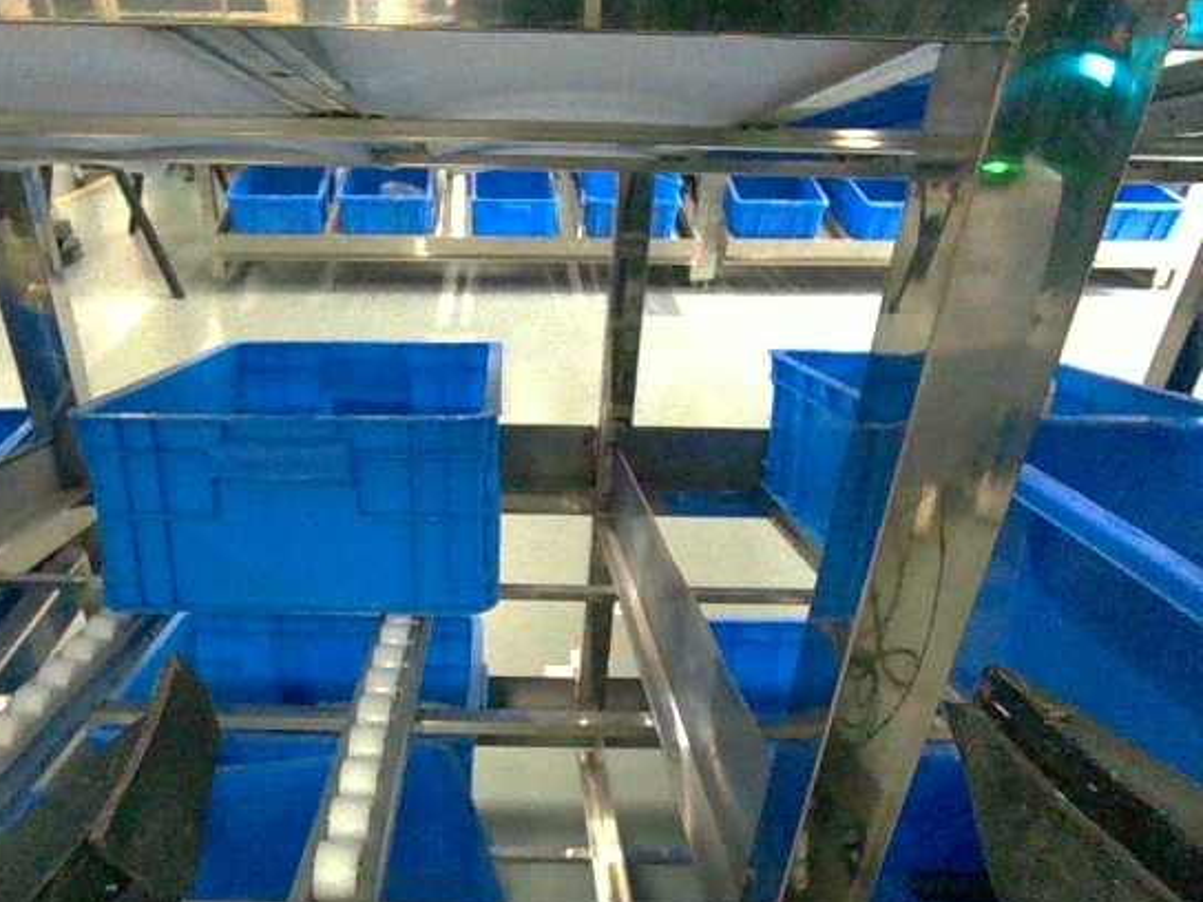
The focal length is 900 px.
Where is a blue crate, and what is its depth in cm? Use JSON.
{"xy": [277, 478], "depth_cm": 66.5}
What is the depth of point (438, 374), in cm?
107.3
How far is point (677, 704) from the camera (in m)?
0.656
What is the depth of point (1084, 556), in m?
0.469
